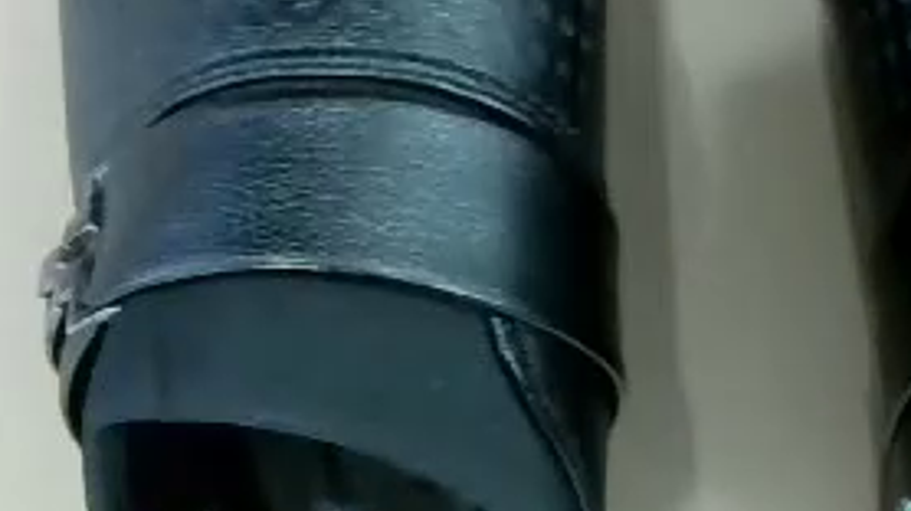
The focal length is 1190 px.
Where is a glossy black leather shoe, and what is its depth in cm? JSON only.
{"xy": [332, 276], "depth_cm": 12.6}
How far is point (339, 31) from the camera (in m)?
0.138
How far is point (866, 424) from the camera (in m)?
0.229
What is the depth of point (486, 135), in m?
0.139
